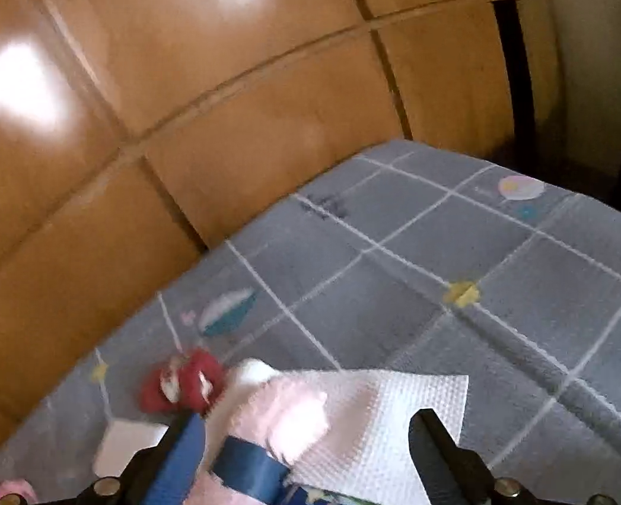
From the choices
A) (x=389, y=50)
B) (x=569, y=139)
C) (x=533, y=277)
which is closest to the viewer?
(x=533, y=277)

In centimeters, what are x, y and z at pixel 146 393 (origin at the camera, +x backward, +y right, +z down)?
(-28.0, -14.6, 12.0)

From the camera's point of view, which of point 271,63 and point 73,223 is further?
point 271,63

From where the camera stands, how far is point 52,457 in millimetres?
279

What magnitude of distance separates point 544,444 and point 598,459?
3.8cm

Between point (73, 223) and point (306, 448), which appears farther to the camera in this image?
point (73, 223)

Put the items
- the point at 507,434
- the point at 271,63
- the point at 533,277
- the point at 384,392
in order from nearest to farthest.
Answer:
the point at 507,434, the point at 384,392, the point at 533,277, the point at 271,63

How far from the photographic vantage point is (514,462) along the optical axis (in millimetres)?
156

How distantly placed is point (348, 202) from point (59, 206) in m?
0.34

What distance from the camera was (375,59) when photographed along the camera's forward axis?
1.667 ft

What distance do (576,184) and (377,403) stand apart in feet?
3.49

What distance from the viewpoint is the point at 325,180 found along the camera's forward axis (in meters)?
0.47

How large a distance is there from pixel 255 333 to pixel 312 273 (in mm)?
77

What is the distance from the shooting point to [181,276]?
16.87 inches

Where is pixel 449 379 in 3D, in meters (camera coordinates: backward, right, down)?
(-0.214, 0.091, 0.079)

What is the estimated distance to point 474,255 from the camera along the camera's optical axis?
28.7 centimetres

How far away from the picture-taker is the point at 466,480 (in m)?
0.07

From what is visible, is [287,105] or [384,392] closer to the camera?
[384,392]

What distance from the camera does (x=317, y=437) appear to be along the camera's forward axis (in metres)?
0.20

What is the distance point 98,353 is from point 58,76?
1.090 feet

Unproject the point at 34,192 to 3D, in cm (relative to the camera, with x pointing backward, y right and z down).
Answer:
(-32.4, -30.8, -8.3)

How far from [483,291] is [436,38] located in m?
0.52

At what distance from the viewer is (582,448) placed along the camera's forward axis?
0.14 meters
